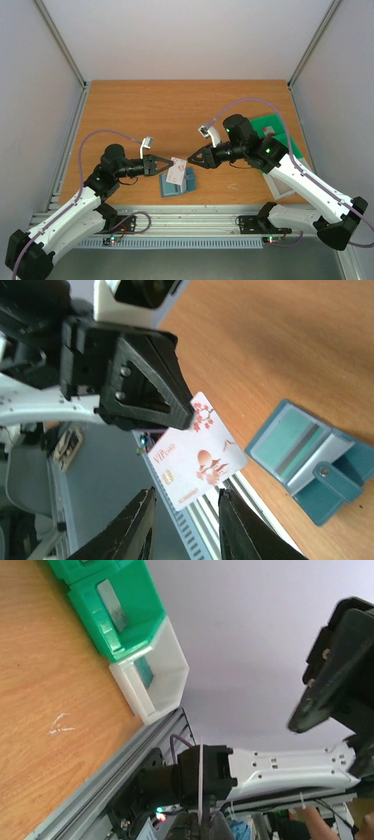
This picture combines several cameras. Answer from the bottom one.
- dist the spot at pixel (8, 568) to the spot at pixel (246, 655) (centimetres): 49
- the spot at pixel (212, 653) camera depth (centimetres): 75
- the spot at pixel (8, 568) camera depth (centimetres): 38
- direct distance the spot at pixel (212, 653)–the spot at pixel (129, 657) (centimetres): 29
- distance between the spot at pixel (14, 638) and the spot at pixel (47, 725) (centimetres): 10
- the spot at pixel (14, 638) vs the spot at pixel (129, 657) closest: spot at pixel (14, 638)
